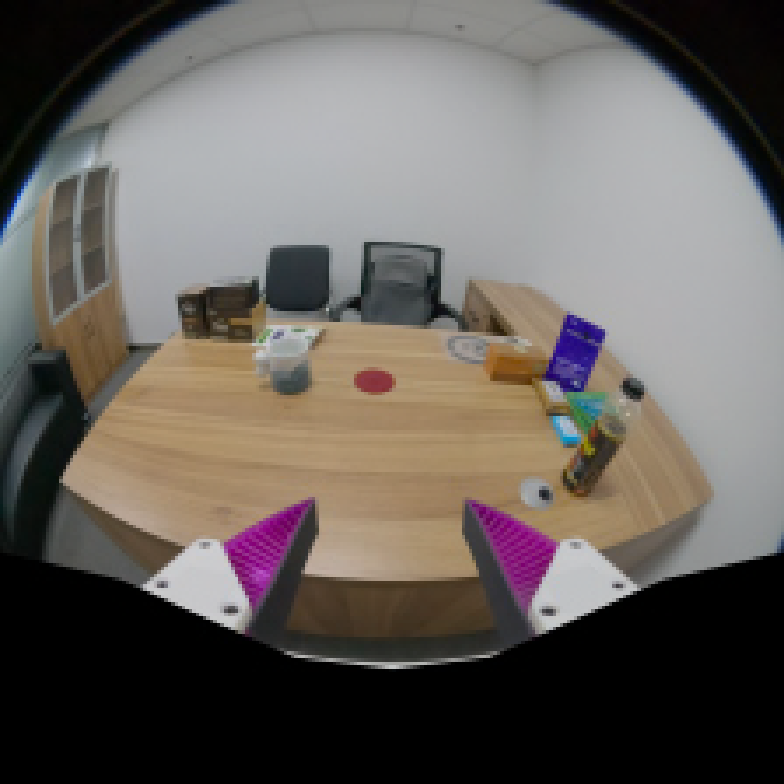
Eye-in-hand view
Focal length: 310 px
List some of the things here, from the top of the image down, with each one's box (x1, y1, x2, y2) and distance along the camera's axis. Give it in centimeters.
1. black mesh office chair: [332, 242, 466, 332], 143.8 cm
2. black mesh office chair: [262, 245, 329, 315], 161.8 cm
3. dark brown box: [206, 276, 259, 312], 70.0 cm
4. wooden cabinet: [462, 280, 508, 336], 146.3 cm
5. dark brown box: [178, 284, 210, 340], 70.6 cm
6. dark brown box: [206, 301, 266, 343], 75.1 cm
7. blue and white packet: [546, 315, 606, 392], 68.0 cm
8. clear plastic cup: [256, 336, 312, 396], 56.5 cm
9. orange box: [483, 343, 550, 385], 70.1 cm
10. red round coaster: [354, 371, 396, 396], 67.6 cm
11. brown drink bottle: [564, 378, 644, 497], 36.1 cm
12. green packet: [564, 392, 606, 434], 63.0 cm
13. blue and white packet: [550, 416, 581, 448], 57.5 cm

